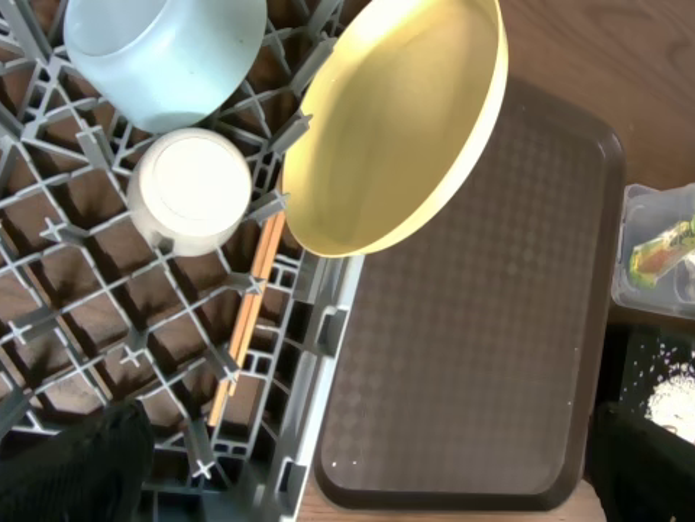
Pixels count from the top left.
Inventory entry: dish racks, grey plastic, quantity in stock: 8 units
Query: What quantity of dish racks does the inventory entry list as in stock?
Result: 8 units
Query: Which one is deeper in the image, the small white cup at (190,192) or the spot at (107,184)?
Result: The spot at (107,184)
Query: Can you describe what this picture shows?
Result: A grey plastic dish rack holds a light blue dish, a white cup and orange-brown sticks, with a yellow bowl leaning over its edge beside a brown tray on a wooden surface.
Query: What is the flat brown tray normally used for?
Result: It is normally used for carrying food and dishes.
